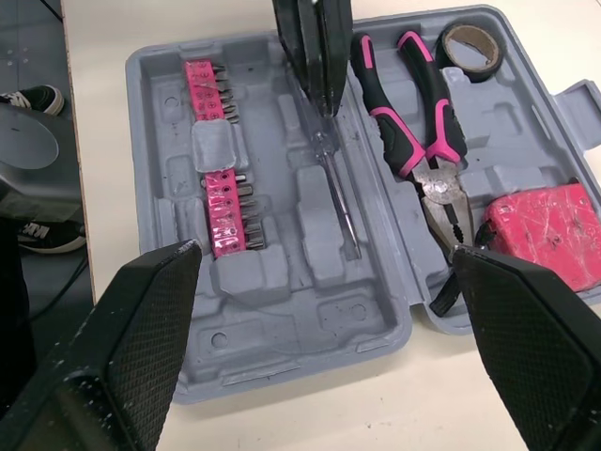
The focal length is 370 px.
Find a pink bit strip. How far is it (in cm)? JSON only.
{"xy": [382, 110], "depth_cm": 20.8}
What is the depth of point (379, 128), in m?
0.207
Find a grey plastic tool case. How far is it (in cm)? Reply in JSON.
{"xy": [288, 310], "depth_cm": 18.1}
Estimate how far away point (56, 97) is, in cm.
98.2
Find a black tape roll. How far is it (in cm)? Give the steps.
Location: (474, 37)
Edge pixels: (439, 37), (500, 65)
Apparent span = √((500 - 439)² + (65 - 37)²) = 67 px
True span ≈ 4.2 cm
Distance from the camera = focal length × true span / apparent span = 370 × 4.2 / 67 = 23.2 cm
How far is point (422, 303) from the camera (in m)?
0.172
